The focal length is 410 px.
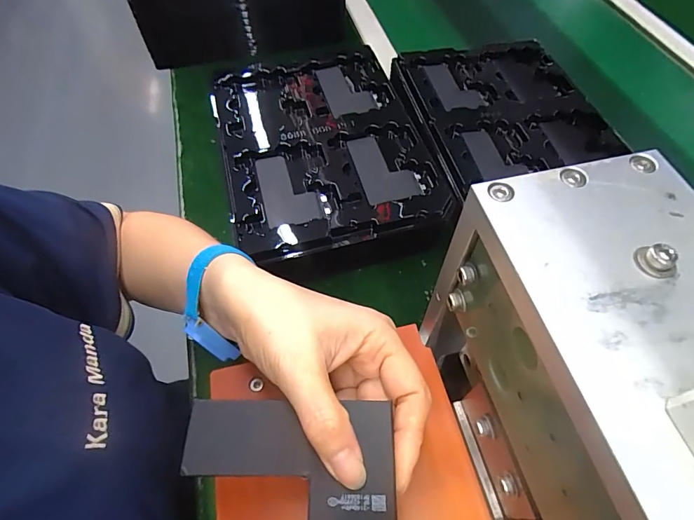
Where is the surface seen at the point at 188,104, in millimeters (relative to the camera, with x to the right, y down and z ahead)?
(-221, -216, 563)

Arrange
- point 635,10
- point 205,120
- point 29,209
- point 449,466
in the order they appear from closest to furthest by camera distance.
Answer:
point 449,466 < point 29,209 < point 205,120 < point 635,10

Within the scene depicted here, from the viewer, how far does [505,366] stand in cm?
16.5

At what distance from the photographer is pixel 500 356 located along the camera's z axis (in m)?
0.167

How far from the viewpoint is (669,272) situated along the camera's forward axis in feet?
0.436

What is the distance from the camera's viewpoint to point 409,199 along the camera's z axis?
400mm

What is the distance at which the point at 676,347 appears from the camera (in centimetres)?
12.0

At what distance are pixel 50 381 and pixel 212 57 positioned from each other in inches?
20.03

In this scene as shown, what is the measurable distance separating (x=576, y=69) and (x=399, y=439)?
29.99 inches

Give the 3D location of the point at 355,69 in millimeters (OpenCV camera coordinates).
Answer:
(11, -250, 530)

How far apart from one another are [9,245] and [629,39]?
0.858m

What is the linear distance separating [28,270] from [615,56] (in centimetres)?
86.4

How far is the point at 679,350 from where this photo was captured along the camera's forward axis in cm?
12.0

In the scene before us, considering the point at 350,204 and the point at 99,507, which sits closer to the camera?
the point at 99,507

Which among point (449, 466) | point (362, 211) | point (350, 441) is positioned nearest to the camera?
point (350, 441)

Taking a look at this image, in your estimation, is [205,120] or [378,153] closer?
[378,153]

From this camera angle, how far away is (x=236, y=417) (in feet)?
0.633

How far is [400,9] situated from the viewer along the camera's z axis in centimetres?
98.5

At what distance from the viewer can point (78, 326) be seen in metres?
0.226

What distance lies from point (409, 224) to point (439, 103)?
7.80 inches

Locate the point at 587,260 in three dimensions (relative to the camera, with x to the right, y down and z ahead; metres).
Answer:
(0.081, 0.000, 0.137)

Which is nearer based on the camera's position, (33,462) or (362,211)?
(33,462)

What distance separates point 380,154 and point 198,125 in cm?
26.6
